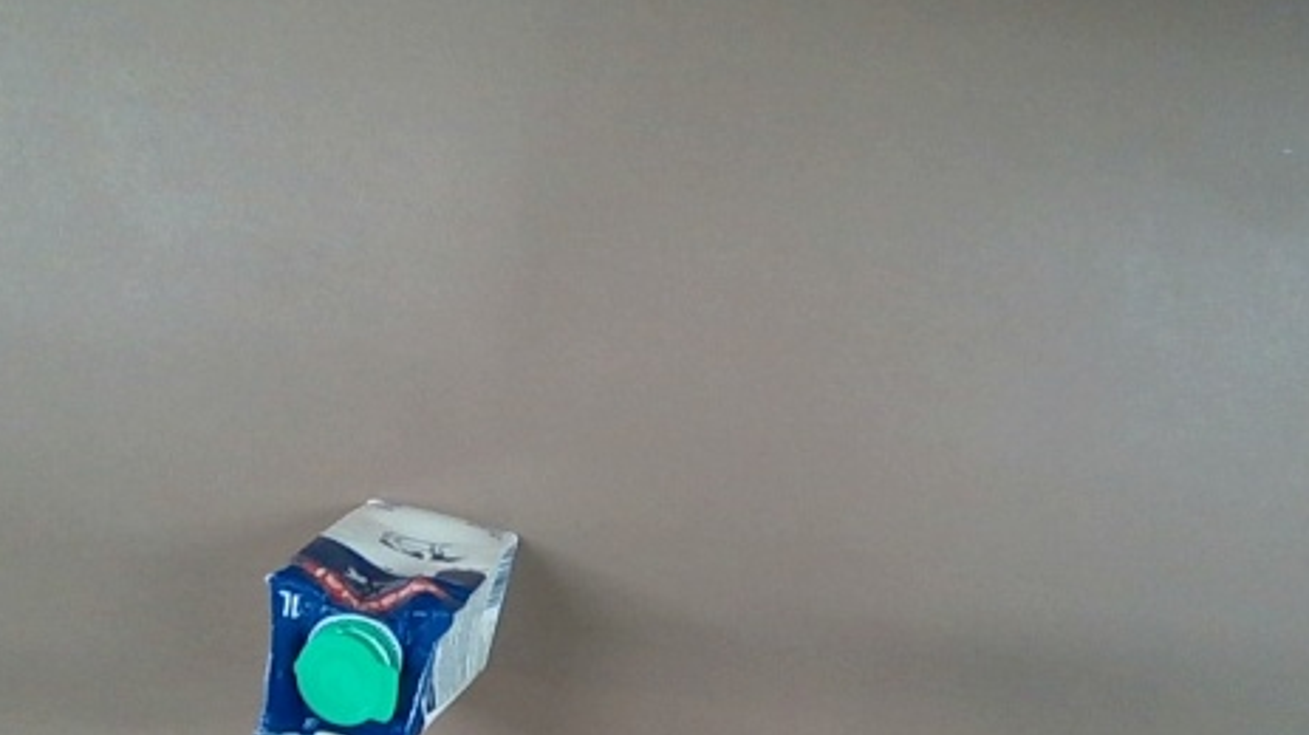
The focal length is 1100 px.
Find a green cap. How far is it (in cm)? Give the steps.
Location: (346, 668)
Opposite edges: (347, 614), (347, 725)
Size in pixels = 725 - 614 = 111 px
True size ≈ 3.5 cm
Depth = focal length * true size / size in pixels = 1100 * 3.5 / 111 = 34.7 cm
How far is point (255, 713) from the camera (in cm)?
55.0
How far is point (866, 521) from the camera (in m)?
0.538
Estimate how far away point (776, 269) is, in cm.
52.1
